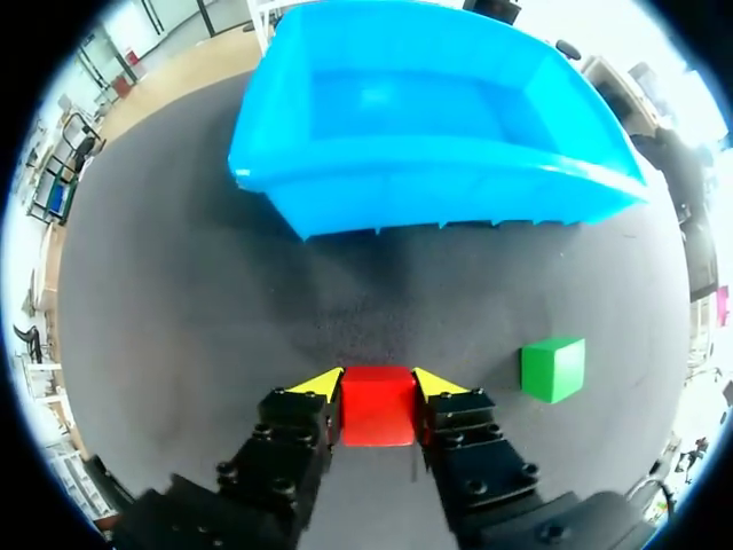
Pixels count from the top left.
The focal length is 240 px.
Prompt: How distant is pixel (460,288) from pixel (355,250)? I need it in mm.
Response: 58 millimetres

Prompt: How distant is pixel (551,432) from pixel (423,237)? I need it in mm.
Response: 161 millimetres

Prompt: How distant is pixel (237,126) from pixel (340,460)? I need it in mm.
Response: 151 millimetres

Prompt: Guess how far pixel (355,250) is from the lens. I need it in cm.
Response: 12.2 centimetres

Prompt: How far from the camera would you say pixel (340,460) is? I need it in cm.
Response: 10.1 centimetres

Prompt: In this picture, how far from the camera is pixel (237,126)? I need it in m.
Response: 0.053 metres

